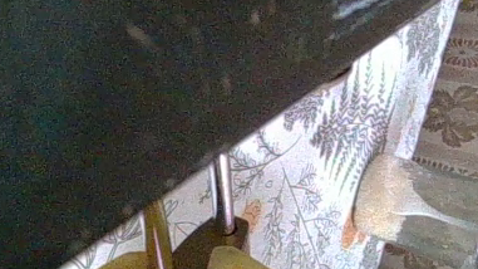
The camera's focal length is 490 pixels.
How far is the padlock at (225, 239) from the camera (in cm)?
11.1
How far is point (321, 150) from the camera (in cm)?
28.9
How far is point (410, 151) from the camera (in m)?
0.48
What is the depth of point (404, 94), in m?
0.41
